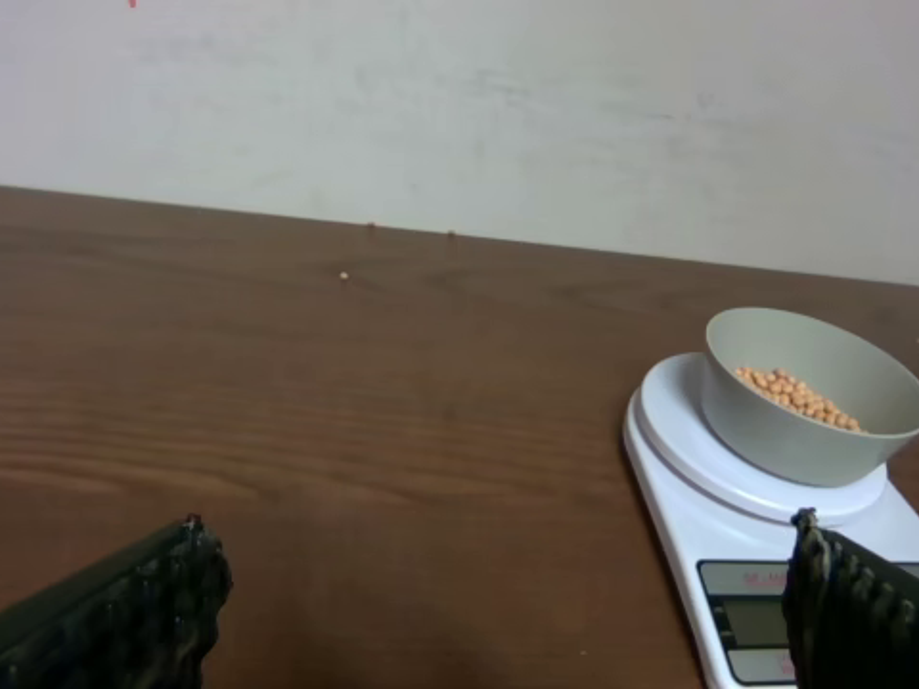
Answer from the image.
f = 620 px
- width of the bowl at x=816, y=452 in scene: 5 inches
